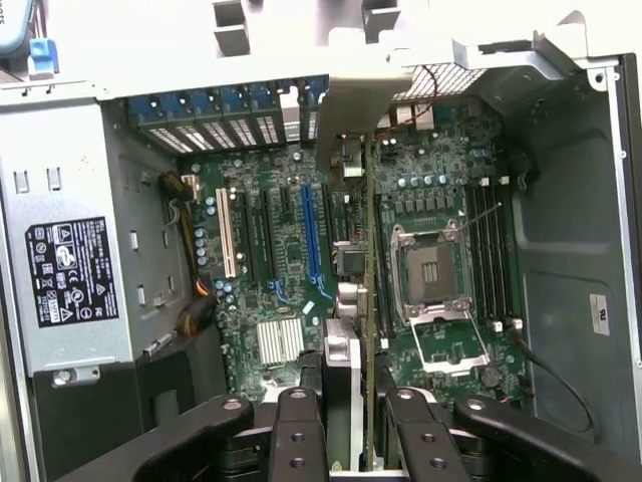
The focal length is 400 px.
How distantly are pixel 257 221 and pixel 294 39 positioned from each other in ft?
0.633

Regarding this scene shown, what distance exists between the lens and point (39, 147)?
0.793 ft

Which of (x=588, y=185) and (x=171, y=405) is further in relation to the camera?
(x=588, y=185)

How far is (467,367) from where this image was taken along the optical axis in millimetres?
351

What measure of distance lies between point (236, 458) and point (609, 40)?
31.6cm

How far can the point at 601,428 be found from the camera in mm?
305

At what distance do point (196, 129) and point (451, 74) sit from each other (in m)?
0.204

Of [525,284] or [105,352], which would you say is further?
[525,284]

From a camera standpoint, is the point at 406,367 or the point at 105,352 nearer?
the point at 105,352

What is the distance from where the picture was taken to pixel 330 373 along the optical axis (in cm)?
12.5

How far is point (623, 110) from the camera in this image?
252 mm

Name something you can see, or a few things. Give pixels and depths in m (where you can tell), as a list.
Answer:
- gpu [350, 261]
- CPU socket [431, 272]: 0.397 m
- motherboard [281, 251]: 0.393 m

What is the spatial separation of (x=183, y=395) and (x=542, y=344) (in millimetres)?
328

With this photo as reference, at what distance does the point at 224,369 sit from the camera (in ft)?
1.281

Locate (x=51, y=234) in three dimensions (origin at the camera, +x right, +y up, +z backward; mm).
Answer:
(-167, 7, -243)

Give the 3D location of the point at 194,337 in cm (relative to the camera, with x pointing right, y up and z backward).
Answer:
(-9.9, -7.2, -30.9)

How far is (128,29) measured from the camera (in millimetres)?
405

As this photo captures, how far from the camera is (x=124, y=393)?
247 mm
